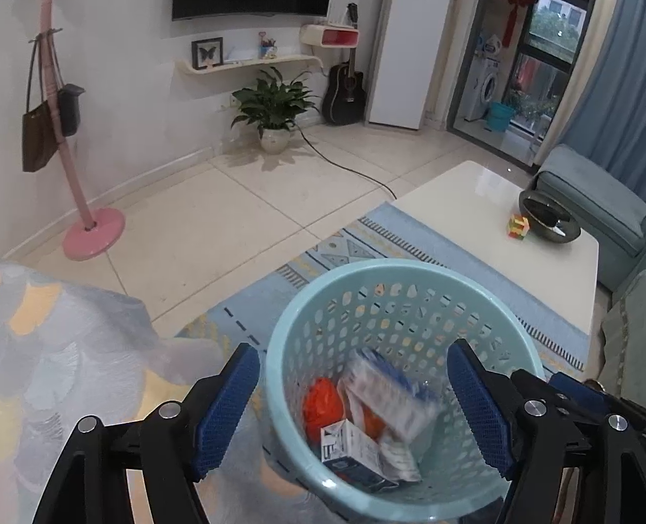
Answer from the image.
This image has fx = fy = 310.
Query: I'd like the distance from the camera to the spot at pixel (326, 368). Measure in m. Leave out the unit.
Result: 0.41
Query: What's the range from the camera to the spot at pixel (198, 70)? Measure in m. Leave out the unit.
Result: 1.33
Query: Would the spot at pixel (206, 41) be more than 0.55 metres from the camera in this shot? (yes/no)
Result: Yes
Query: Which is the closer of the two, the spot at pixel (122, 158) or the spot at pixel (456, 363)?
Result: spot at pixel (456, 363)
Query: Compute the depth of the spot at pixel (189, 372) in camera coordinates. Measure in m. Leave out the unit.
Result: 0.16
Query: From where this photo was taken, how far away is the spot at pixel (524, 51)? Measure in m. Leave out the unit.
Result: 2.67
